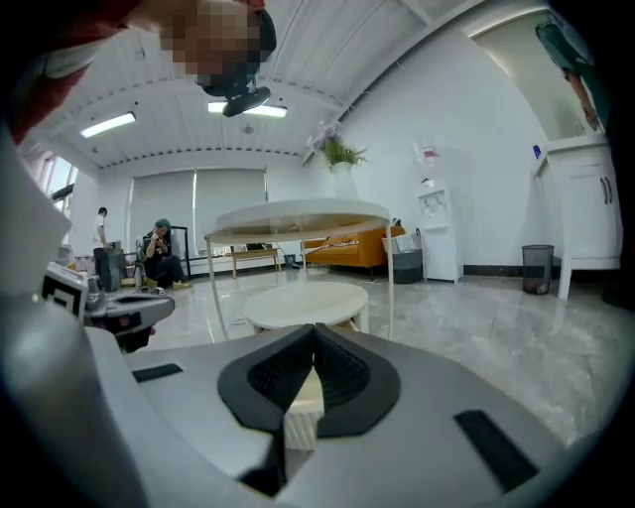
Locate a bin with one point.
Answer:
(538, 268)

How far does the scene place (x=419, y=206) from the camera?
3.748 ft

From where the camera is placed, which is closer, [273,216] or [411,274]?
[273,216]

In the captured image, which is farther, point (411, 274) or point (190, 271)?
point (190, 271)

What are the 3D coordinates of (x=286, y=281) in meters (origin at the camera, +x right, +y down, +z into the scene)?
(-0.401, 0.354, 1.869)

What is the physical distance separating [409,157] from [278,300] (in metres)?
1.928

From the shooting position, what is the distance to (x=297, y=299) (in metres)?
0.505

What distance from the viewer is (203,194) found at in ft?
9.290

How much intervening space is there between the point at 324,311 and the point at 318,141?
21.90 inches

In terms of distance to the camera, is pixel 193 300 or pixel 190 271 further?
pixel 190 271

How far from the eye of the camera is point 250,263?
319.1cm

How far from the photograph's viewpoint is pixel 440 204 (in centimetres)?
98.2

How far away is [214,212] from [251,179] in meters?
1.193

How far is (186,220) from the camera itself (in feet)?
8.836

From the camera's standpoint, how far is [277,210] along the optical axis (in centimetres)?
23.1

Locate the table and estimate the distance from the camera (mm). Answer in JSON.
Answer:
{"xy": [303, 213], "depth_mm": 236}

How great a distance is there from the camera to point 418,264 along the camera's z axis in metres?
1.132

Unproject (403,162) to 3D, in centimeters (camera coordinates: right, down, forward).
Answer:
(100.4, -107.3, 145.6)

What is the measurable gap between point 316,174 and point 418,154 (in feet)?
8.528
